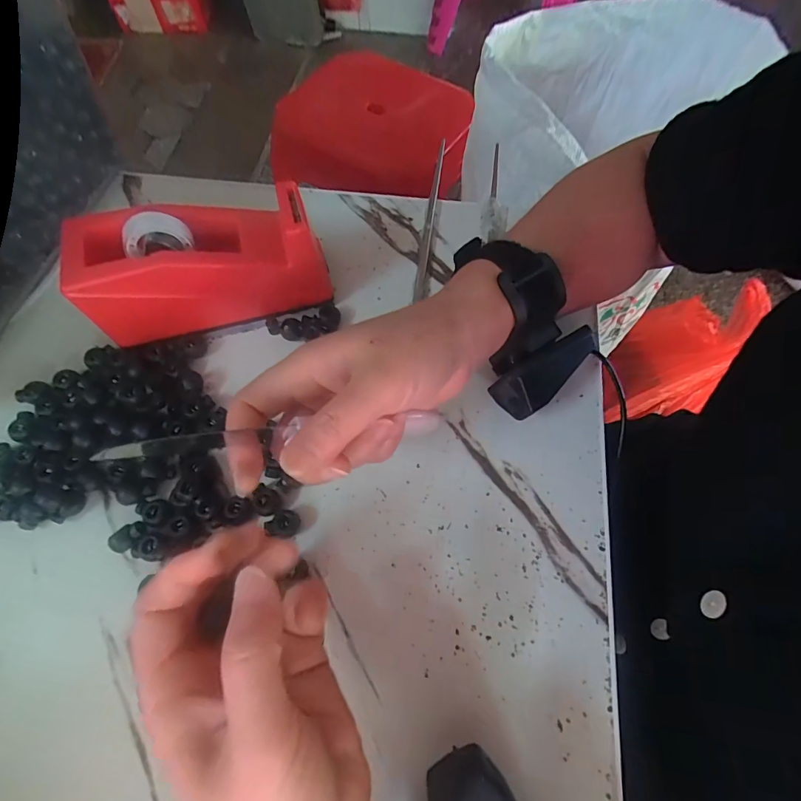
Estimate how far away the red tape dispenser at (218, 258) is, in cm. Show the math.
Endpoints: (59, 289), (317, 239)
True size ≈ 17.3 cm
Size in the image = √((317 - 59)² + (289 - 239)²) = 263 px
Focal length ≈ 440 px
Distance from the camera = focal length · true size / size in the image = 440 · 17.3 / 263 = 28.9 cm
